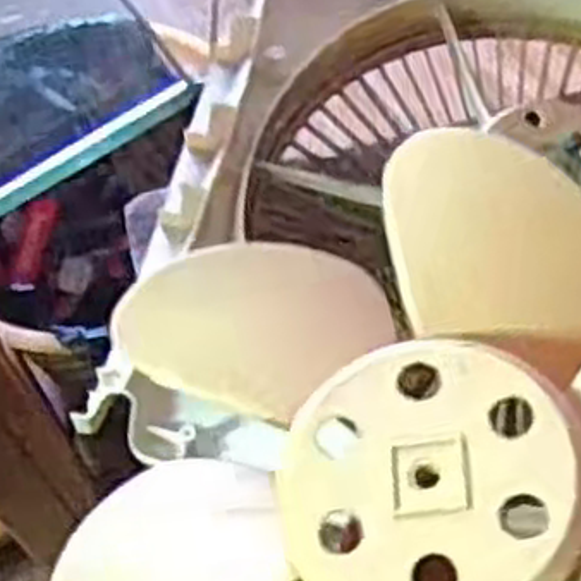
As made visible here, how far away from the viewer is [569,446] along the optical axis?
1.141 feet

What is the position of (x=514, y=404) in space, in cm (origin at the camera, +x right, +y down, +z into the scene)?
(6.4, 3.3, 35.7)

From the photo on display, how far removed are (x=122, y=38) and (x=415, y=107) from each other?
0.35 metres

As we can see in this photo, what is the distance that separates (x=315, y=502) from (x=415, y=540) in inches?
1.20

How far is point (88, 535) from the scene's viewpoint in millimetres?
386

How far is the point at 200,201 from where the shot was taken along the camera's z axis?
593 millimetres

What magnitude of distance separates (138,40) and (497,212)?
0.59 metres

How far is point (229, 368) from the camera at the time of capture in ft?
1.30

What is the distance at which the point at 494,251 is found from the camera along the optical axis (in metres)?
0.40

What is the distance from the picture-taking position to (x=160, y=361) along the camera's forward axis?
0.39m

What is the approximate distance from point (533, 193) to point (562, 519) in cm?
11.1

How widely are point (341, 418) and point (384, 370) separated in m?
0.02

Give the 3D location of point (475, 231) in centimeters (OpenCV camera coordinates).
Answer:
(5.9, -1.9, 39.6)

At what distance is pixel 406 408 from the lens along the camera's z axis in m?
0.37

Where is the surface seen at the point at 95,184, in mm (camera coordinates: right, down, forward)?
(-152, -82, 947)

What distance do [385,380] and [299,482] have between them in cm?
4.1

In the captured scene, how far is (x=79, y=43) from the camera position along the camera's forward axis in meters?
0.92

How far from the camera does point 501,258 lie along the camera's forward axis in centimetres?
39.5
